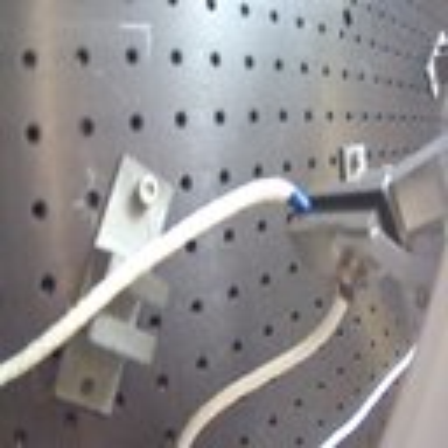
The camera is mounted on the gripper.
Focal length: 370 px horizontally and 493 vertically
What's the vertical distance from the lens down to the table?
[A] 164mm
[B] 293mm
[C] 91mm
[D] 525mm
[A] 164mm
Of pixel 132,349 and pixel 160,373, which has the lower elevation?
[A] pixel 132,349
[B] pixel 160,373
[B] pixel 160,373
